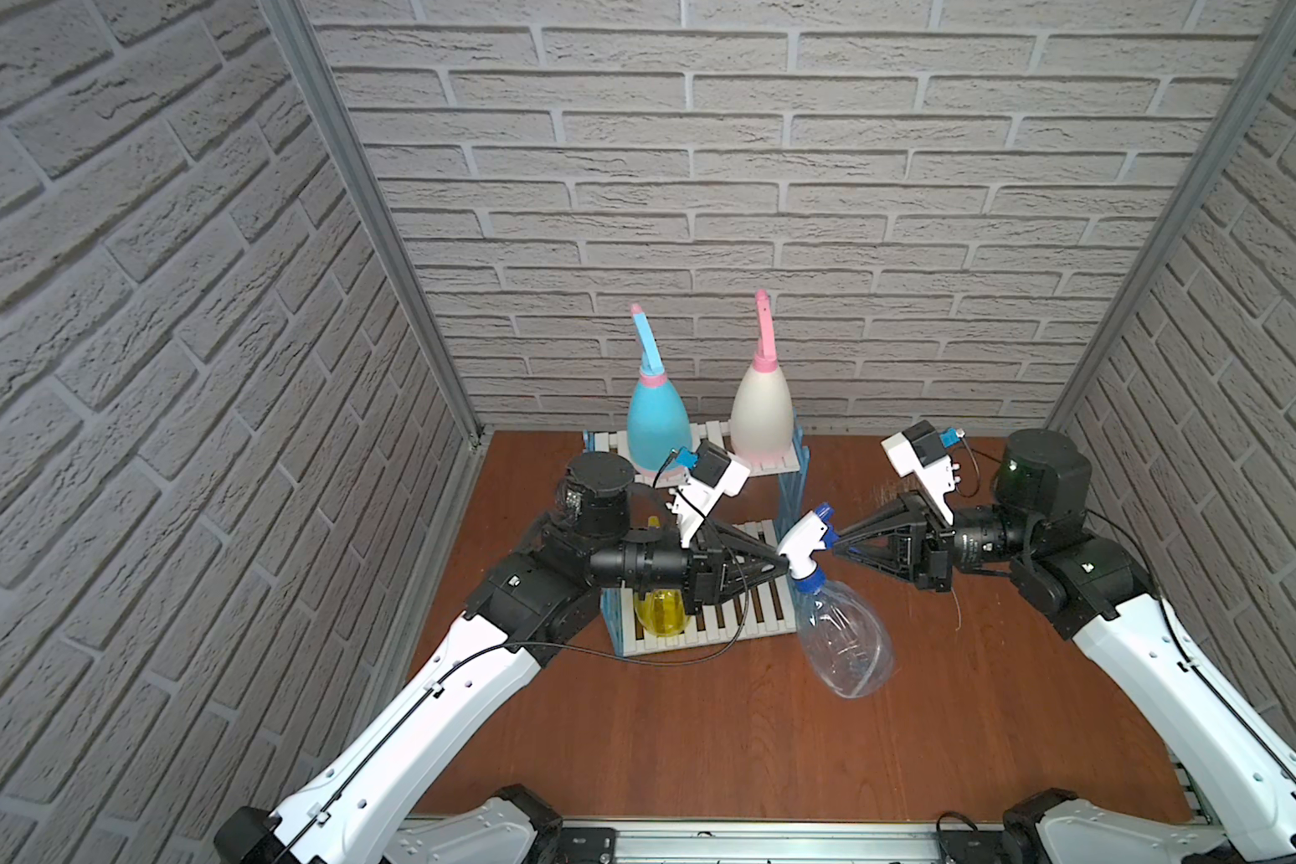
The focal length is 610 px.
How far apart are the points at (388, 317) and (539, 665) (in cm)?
76.4
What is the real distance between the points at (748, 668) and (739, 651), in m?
0.029
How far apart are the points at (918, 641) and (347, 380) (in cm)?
93.4
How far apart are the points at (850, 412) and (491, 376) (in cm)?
71.2
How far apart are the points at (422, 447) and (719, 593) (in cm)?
77.7
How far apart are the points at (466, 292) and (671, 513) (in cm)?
71.8
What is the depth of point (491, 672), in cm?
44.4
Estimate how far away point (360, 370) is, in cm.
89.5
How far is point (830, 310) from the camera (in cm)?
105.8
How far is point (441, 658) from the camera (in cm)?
45.1
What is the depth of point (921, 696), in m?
0.899
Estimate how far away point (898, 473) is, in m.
0.548
